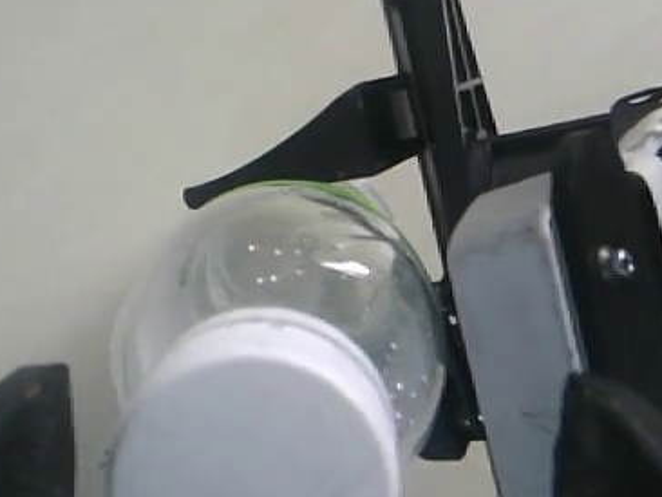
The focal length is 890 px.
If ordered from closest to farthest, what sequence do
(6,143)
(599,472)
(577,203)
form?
(599,472)
(577,203)
(6,143)

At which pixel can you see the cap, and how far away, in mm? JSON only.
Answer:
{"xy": [254, 465], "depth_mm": 126}

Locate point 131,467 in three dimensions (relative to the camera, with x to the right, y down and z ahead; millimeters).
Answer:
(-28, 31, 127)

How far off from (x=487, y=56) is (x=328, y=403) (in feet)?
0.90

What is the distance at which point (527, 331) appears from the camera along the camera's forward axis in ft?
0.57

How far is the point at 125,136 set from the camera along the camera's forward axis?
1.148 ft

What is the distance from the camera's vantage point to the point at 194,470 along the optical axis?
0.413ft

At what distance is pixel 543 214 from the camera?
0.554ft

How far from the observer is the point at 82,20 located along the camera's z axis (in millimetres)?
350

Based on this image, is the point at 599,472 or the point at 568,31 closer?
the point at 599,472

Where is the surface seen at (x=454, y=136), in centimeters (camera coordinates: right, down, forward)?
(3.2, -2.9, 23.2)

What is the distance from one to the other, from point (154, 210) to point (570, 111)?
0.584 feet

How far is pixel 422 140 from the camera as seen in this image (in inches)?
9.57

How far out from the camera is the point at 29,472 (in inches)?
4.07

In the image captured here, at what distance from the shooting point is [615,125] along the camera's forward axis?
216mm

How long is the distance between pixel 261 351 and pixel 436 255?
0.24 m

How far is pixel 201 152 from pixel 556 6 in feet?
0.53
